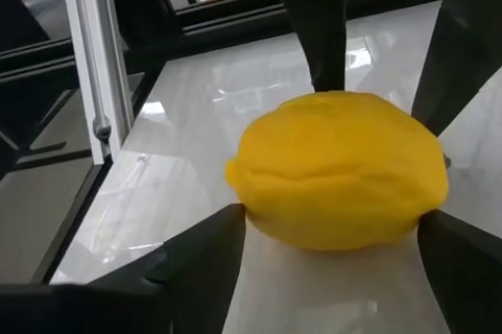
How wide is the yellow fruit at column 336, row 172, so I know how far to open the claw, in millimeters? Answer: 57 mm
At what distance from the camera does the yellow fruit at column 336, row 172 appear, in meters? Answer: 0.082 m
